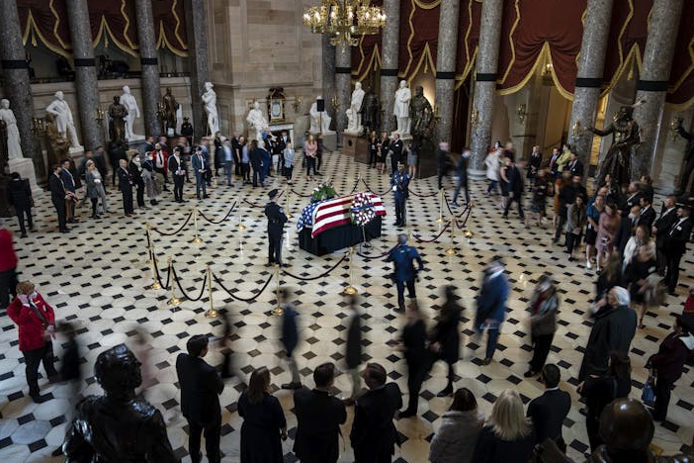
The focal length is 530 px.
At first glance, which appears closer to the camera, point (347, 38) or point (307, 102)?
point (347, 38)

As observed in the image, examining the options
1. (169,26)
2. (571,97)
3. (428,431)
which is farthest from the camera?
(169,26)

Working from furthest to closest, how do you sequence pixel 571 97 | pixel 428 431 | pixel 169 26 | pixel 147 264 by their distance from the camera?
pixel 169 26 > pixel 571 97 > pixel 147 264 > pixel 428 431

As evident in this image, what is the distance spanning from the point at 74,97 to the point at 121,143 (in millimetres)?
2798

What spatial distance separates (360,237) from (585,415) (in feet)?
19.5

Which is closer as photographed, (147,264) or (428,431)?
(428,431)

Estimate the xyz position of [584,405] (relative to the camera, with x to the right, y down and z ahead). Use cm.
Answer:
(277, 202, 615)

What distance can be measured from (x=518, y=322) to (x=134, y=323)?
5.80 metres

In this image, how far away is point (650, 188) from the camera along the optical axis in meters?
10.2

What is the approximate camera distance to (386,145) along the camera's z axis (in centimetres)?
1676

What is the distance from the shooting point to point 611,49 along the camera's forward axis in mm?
13402

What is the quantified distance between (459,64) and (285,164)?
6.53 metres

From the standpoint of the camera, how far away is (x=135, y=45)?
1851 centimetres

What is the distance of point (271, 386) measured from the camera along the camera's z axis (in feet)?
20.6

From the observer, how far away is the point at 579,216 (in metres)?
9.99

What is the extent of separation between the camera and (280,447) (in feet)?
14.2

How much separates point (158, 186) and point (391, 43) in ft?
31.6

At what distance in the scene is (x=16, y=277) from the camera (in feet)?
27.4

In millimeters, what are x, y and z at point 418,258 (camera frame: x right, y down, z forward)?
(1027, 389, 7548)

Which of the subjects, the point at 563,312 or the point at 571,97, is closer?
the point at 563,312

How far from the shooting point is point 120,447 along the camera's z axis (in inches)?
97.4

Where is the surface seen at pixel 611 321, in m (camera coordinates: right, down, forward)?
(2.71, 0.92, 5.39)

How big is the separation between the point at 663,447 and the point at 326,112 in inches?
701
